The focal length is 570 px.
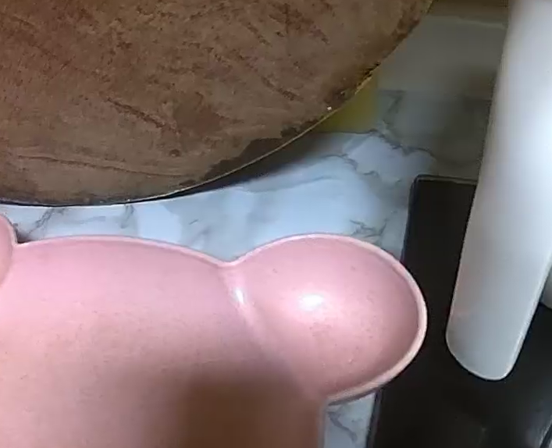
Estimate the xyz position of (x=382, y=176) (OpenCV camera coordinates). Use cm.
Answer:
(5.3, -2.5, 29.2)

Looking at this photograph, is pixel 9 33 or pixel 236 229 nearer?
pixel 9 33

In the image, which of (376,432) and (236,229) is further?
(236,229)

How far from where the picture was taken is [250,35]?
22.1 cm

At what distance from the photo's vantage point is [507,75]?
0.14 meters

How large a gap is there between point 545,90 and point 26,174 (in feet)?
0.83

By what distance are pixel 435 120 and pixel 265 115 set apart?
12.2cm

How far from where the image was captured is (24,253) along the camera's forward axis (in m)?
0.22

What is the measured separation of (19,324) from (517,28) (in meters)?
0.20

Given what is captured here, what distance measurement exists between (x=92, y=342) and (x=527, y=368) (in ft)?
0.53

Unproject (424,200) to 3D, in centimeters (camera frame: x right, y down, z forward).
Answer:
(7.0, -1.2, 27.0)

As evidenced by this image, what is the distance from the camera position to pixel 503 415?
0.18 meters

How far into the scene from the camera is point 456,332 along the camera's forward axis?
0.577 feet

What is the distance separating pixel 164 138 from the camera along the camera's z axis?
264 millimetres

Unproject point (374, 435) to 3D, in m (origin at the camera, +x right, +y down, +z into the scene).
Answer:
(0.033, 0.070, 0.183)

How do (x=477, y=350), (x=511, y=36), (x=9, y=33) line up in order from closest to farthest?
1. (x=511, y=36)
2. (x=477, y=350)
3. (x=9, y=33)

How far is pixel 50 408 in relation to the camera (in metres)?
0.19

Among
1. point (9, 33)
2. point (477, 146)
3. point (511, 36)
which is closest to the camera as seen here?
point (511, 36)

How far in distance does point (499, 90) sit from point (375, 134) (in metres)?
0.17

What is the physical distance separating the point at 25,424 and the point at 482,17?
1.010ft

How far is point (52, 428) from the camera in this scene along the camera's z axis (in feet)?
0.62

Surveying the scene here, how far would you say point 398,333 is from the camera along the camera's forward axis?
0.604 feet

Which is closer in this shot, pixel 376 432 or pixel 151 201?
pixel 376 432
